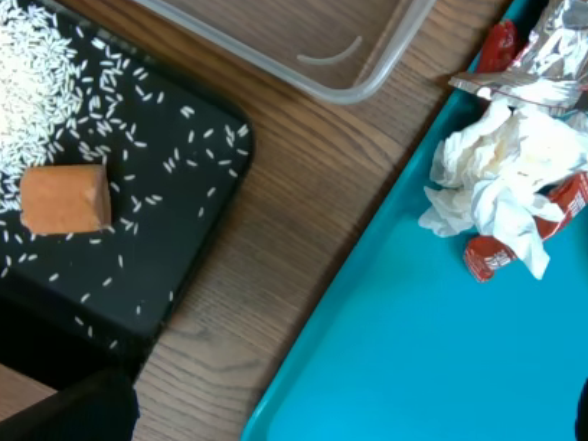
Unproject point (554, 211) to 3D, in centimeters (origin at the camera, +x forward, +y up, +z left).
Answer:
(20.3, 0.4, -12.0)

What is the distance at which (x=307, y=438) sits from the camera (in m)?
0.306

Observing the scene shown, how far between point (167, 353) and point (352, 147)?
6.89 inches

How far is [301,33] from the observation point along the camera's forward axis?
0.882 ft

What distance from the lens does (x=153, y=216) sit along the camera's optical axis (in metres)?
0.293

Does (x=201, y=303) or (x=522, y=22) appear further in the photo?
(x=201, y=303)

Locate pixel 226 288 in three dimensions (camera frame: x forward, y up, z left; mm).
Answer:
(299, -43, 40)

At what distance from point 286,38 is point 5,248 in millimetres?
210

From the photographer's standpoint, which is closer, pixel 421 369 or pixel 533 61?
pixel 533 61

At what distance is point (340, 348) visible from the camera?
294 mm

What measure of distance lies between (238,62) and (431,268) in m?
0.167

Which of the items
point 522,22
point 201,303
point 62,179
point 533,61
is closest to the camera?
point 533,61

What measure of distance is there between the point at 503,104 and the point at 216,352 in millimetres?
224

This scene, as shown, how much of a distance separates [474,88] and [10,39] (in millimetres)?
256

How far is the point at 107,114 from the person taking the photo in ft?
0.937

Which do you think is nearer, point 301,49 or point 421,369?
point 301,49

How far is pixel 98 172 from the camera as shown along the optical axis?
27.9 cm

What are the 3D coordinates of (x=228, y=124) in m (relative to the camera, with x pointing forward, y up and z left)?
(0.280, 0.055, 0.037)

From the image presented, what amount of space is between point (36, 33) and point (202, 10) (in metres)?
0.093

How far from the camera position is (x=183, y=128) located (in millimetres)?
283

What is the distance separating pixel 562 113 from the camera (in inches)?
8.54

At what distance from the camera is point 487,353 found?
0.931 feet

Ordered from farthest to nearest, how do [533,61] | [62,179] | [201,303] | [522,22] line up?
1. [201,303]
2. [62,179]
3. [522,22]
4. [533,61]
